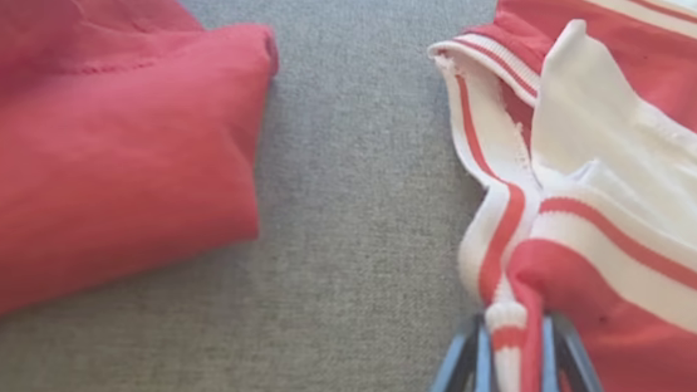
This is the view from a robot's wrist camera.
How much further from the camera does the surface at (387, 77) appear to be than the surface at (510, 297)?
A. 10.6cm
B. 2.6cm
C. 5.2cm
-> A. 10.6cm
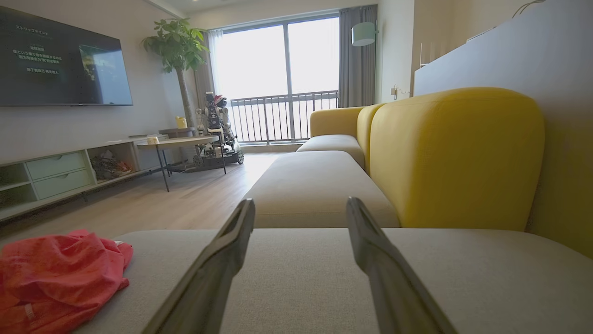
How much further from the camera does the surface at (380, 73) appear to be than the surface at (406, 210)?
A. 360.6cm
B. 228.7cm
-> B. 228.7cm
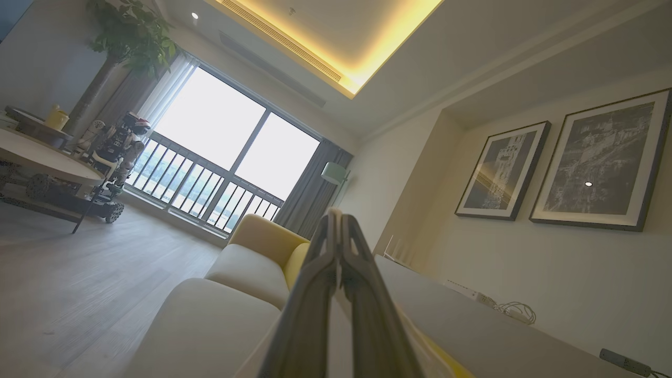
How much further from the camera does the surface at (517, 49) appear to be than the surface at (596, 329)?
A. 309.0cm
B. 150.1cm
C. 72.9cm
D. 636.2cm
-> C. 72.9cm
